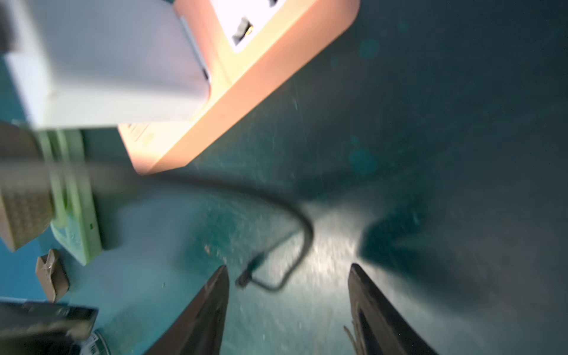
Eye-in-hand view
Operator: What planar move lines the claw up with the white charger cube, no forward motion?
Robot: Left 5.5 centimeters / up 8.7 centimeters.
